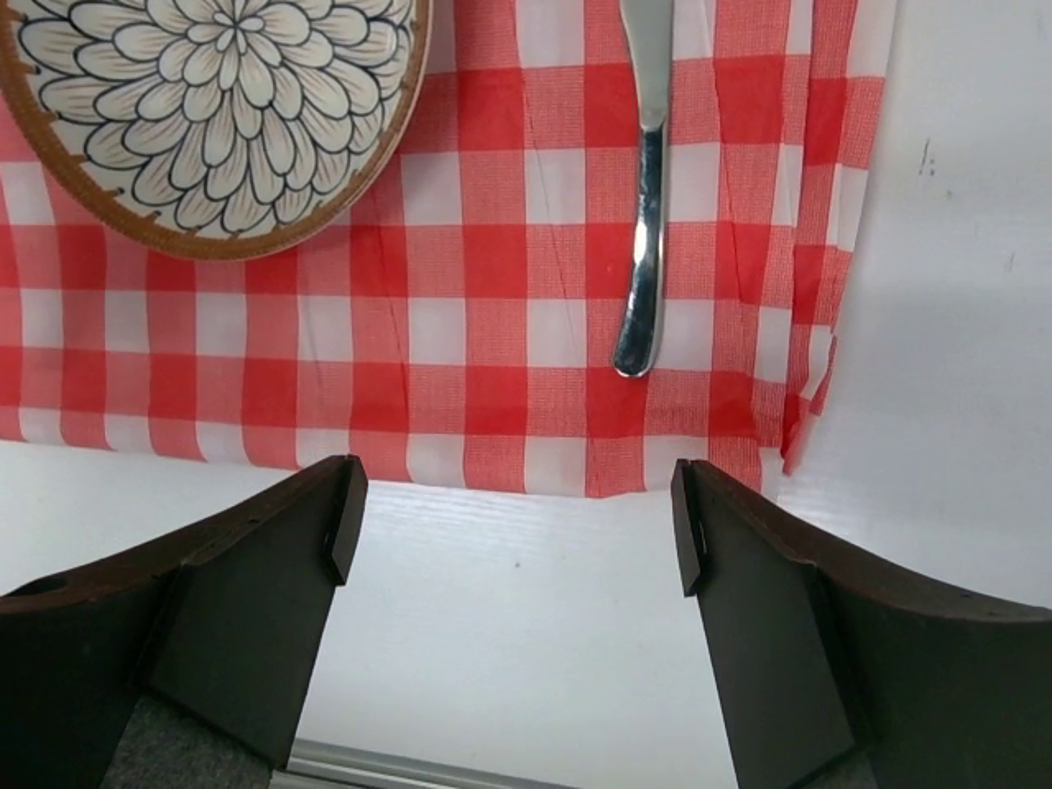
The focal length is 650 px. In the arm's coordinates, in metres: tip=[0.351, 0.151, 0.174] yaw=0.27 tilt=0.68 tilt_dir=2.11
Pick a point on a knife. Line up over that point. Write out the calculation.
Knife: pixel (645, 329)
Spot straight below the gripper: (599, 364)
Error right in the image ≈ 0.019 m
Error up in the image ≈ 0.016 m
Image right, in the arm's axes = (cos(yaw), sin(yaw)) = (cos(0.27), sin(0.27)) = (0.964, 0.267)
Image up, in the arm's axes = (-sin(yaw), cos(yaw)) = (-0.267, 0.964)
Move = error right * image right + error up * image up = 0.019 * (0.964, 0.267) + 0.016 * (-0.267, 0.964) = (0.014, 0.020) m
Target = tip + move = (0.351, 0.151) + (0.014, 0.020) = (0.365, 0.171) m
Distance to move = sqrt(0.014^2 + 0.020^2) = 0.024 m
Lined up to begin with (within 0.02 m)? 0.024 >= 0.02, so no
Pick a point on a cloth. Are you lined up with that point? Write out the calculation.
Cloth: pixel (429, 337)
Spot straight below the gripper: (599, 364)
Error right in the image ≈ -0.080 m
Error up in the image ≈ 0.010 m
Image right, in the arm's axes = (cos(yaw), sin(yaw)) = (cos(0.27), sin(0.27)) = (0.964, 0.267)
Image up, in the arm's axes = (-sin(yaw), cos(yaw)) = (-0.267, 0.964)
Move = error right * image right + error up * image up = -0.080 * (0.964, 0.267) + 0.010 * (-0.267, 0.964) = (-0.080, -0.012) m
Target = tip + move = (0.351, 0.151) + (-0.080, -0.012) = (0.271, 0.139) m
Distance to move = sqrt((-0.080)^2 + (-0.012)^2) = 0.081 m
Lined up (within 0.02 m)? 0.081 >= 0.02, so no
